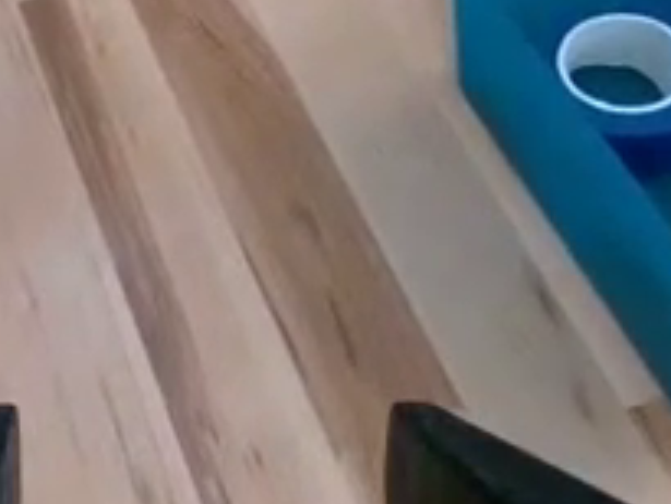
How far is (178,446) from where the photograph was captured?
34.0cm

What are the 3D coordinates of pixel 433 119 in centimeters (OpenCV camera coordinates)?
(3.4, -4.8, 40.5)

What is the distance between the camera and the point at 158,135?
401mm

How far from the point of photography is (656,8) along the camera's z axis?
428 mm

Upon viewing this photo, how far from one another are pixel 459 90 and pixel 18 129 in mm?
168

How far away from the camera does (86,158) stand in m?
0.40

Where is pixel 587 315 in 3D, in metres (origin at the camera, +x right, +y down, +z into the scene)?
(0.078, 0.021, 0.366)

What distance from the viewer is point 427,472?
98 mm

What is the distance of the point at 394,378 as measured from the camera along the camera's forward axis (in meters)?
0.35

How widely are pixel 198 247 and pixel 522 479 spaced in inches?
11.55

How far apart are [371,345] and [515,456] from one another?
0.862 ft

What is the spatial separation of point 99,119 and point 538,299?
6.80 inches

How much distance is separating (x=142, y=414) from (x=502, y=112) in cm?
15.9

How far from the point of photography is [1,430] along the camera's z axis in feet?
0.31

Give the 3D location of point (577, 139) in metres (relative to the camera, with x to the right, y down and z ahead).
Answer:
(0.068, -0.033, 0.330)

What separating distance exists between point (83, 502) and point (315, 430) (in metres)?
0.08

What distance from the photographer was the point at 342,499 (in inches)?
13.10

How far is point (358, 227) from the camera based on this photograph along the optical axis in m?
0.38
